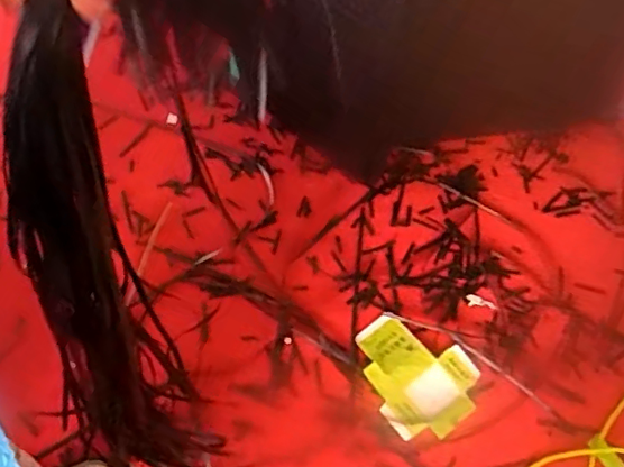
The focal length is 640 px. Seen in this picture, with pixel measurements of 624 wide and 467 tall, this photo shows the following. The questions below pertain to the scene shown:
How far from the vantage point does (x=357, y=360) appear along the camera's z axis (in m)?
1.225

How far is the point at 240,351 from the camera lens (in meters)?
1.219

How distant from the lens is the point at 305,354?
123.2 cm

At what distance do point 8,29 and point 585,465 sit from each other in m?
1.601

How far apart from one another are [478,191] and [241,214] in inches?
21.13

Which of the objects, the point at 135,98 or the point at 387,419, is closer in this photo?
the point at 387,419

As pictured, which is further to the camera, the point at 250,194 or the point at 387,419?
the point at 250,194

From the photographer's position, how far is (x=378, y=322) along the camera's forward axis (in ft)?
4.160

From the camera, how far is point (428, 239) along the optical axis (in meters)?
1.385

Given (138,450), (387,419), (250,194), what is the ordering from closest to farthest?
(138,450)
(387,419)
(250,194)

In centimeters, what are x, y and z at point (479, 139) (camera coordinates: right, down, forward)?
(40.8, -22.8, 155.7)

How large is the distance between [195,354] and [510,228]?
2.388ft

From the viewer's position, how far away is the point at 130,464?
1003 mm

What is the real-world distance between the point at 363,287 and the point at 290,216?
227 mm

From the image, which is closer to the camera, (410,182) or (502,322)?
(502,322)

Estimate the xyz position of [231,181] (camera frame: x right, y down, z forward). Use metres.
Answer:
(-0.179, -0.116, 1.426)

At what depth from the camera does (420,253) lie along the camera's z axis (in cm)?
136.6

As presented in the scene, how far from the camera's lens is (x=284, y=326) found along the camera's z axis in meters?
1.253

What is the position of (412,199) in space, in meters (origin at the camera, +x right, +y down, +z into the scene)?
(0.224, -0.076, 1.425)

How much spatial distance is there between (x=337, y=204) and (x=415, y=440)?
0.521 metres

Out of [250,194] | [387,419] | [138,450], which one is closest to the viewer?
[138,450]

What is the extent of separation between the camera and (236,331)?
4.040ft

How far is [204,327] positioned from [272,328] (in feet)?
0.425
